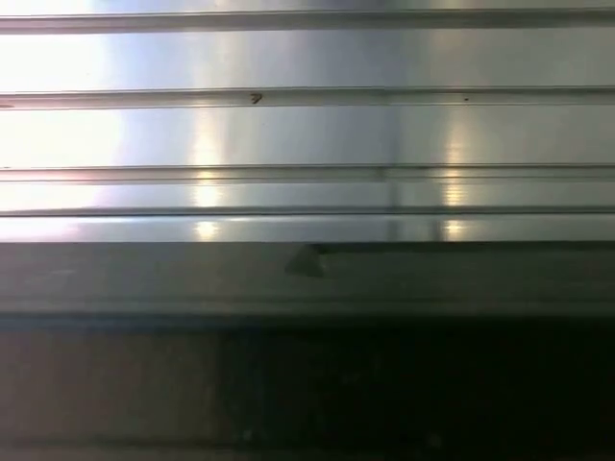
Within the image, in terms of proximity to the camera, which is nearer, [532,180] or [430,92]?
[430,92]

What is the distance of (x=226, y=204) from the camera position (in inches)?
9.33

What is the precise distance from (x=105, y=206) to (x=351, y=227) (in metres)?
0.16

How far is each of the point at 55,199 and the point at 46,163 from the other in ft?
0.08

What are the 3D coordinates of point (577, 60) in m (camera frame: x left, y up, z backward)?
(-0.140, 0.091, -0.195)

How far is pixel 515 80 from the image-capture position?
0.20m

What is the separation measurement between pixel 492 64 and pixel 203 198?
0.587ft

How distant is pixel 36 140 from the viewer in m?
0.22

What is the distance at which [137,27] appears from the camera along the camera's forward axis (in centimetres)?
20.1

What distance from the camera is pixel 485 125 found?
217 millimetres

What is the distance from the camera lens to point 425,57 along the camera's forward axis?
0.20 meters

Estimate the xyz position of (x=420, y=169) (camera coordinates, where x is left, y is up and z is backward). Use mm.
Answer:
(-70, 40, -231)

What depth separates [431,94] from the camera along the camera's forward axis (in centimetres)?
20.9

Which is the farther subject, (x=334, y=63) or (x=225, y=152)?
(x=225, y=152)

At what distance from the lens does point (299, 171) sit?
0.23 meters

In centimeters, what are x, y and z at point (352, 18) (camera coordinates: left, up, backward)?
(-2.5, 11.5, -20.0)

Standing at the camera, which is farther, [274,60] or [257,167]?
[257,167]

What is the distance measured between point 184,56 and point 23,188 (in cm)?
13.8

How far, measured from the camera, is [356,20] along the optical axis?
0.20 m

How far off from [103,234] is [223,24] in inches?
5.71
